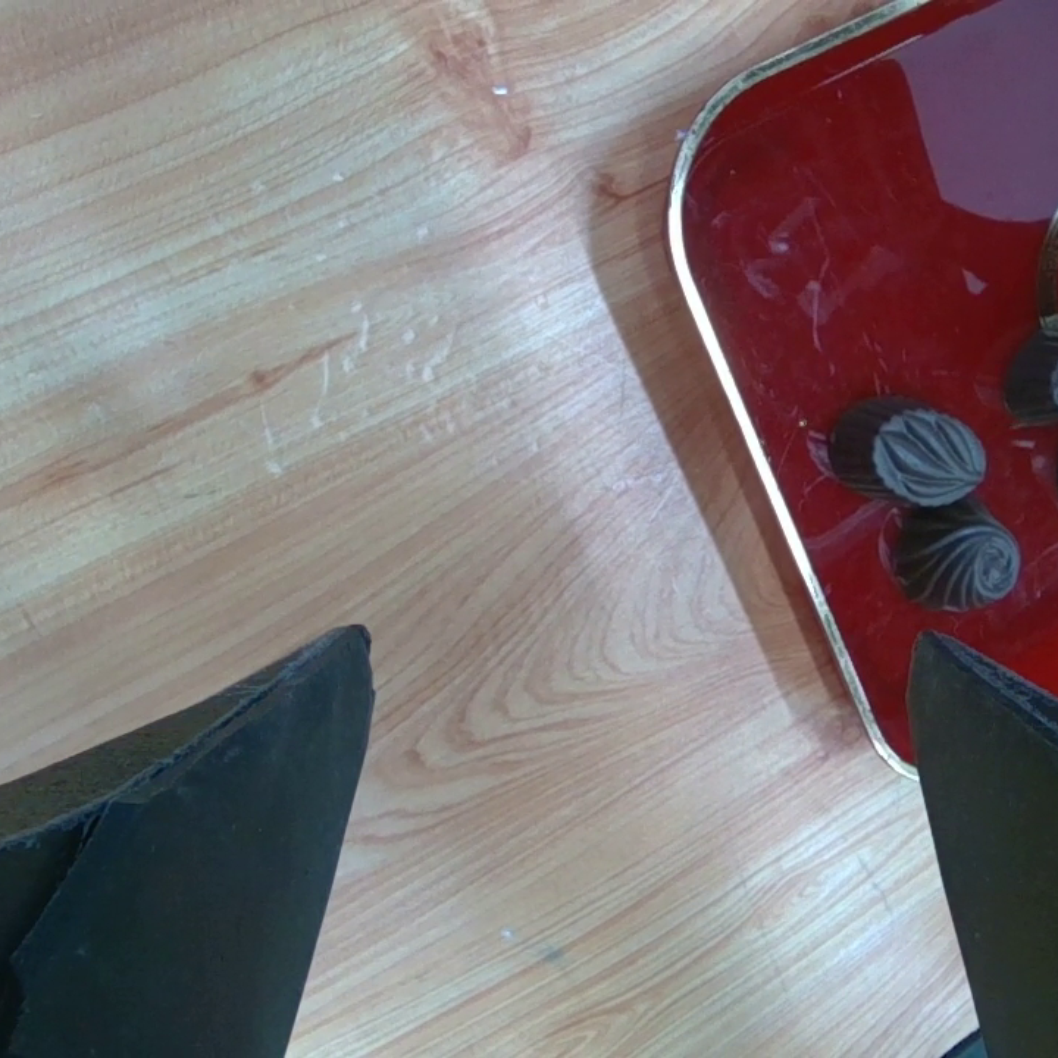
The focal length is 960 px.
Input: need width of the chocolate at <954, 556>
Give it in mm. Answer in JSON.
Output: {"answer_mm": 28}
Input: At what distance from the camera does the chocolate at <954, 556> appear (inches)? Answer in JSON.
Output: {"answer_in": 8.8}
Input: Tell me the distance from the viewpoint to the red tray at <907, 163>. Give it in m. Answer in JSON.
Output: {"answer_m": 0.213}
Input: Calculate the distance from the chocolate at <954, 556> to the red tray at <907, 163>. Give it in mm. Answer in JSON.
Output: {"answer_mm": 90}
